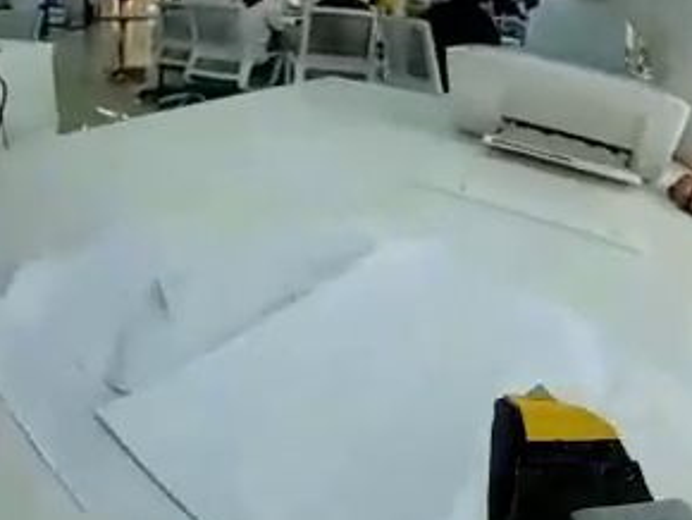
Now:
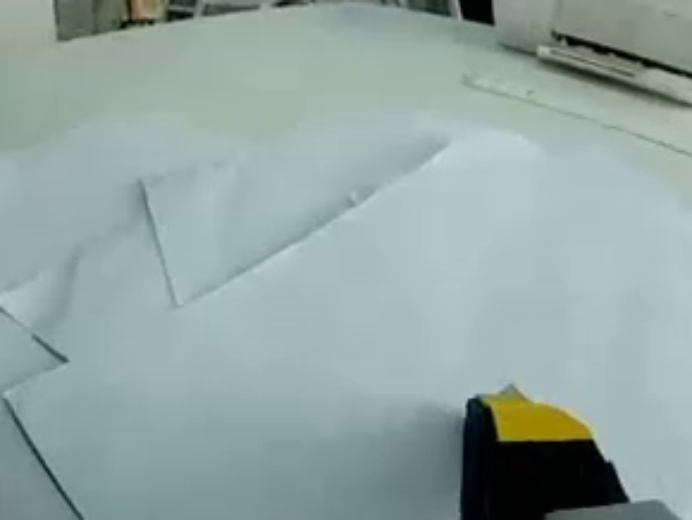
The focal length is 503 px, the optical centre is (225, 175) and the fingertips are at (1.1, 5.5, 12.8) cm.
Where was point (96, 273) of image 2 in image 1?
[138, 347]
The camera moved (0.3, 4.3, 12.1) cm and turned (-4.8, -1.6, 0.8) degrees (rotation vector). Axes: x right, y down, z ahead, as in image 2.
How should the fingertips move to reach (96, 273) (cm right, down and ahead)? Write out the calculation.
In image 1: (138, 347)
Lens distortion: small
Corrected for the turn = (138, 347) rotated by (4.8, 1.6, -0.8) degrees = (156, 302)
Parallax in x = 156 - 96 = 60 px
Pixels from centre = 156 - 225 = -69 px
Depth = (focal length · move right - pixels from centre · move ahead) / parallax = (503 · 0.3 - (-69) · 12.1) / 60 = (150.9 - (-834.9)) / 60 = 985.8 / 60 = 16.4 cm
Right of the camera ≈ -4.4 cm
Down from the camera ≈ 3.3 cm
From the fingertips = (right, down, depth) - fingertips = (-4.4, 3.3, 16.4) - (1.1, 5.5, 12.8) = (-5.5, -2.2, 3.6) cm
Between the fingers? no
